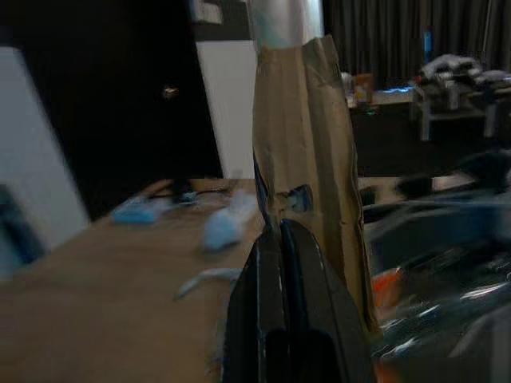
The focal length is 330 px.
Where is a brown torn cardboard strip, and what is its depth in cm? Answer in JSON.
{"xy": [304, 144], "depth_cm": 13.1}
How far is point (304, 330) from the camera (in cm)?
6.7
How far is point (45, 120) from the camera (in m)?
0.820
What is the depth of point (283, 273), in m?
0.083
